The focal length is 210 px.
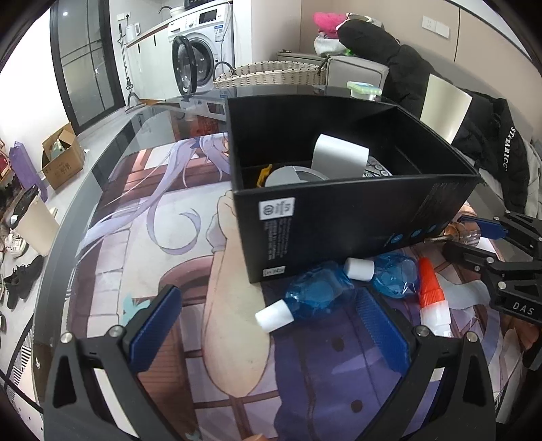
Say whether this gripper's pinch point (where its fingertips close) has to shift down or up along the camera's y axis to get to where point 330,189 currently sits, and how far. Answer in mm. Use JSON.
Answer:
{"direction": "up", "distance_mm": 49}

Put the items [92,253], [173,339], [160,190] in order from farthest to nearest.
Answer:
[160,190] > [92,253] > [173,339]

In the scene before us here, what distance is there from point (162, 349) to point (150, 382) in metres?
0.024

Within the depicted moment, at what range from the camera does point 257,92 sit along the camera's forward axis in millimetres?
407

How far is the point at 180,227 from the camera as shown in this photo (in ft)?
0.501

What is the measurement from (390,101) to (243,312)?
642mm

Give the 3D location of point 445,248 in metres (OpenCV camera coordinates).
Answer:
(0.157, 0.021, 0.136)

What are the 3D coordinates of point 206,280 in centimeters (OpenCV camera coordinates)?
(-4.1, 3.5, 12.6)

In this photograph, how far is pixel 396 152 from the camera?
182mm

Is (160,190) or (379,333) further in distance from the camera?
(160,190)

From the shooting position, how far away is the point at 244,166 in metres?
0.189

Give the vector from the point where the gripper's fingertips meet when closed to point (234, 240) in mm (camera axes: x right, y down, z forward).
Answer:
(-25, -24, 16)

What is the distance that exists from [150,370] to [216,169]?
182 millimetres

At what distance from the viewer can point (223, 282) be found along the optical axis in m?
0.126

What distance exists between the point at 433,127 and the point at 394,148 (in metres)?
0.171

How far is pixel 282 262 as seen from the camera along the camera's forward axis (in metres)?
0.111

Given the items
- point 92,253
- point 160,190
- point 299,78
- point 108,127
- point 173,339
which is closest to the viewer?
point 173,339

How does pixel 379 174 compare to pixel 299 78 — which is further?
pixel 299 78

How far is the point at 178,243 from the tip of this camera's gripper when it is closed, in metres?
0.072

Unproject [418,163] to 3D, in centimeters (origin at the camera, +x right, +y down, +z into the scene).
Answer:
(14.3, -6.0, 15.7)

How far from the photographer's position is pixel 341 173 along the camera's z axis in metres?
0.155

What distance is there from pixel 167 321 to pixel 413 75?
0.953m

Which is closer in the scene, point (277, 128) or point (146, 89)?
point (277, 128)

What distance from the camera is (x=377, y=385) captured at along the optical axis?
3.20 inches

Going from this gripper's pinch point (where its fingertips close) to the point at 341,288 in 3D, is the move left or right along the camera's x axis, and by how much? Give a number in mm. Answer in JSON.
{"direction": "right", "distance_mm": 41}

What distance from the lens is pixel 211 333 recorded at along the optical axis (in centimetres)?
10.5
